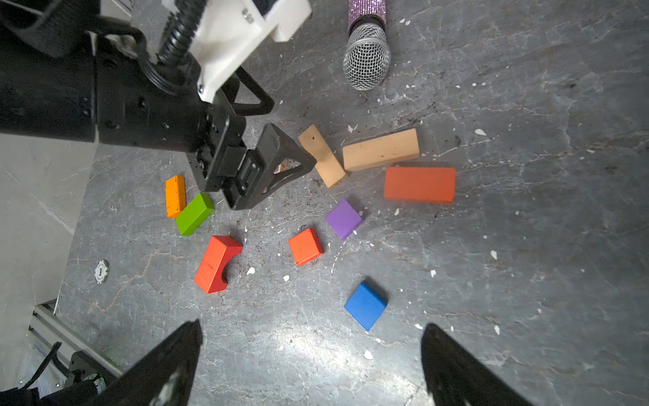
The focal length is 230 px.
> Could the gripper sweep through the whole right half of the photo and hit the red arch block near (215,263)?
no
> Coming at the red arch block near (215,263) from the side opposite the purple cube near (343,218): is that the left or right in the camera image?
left
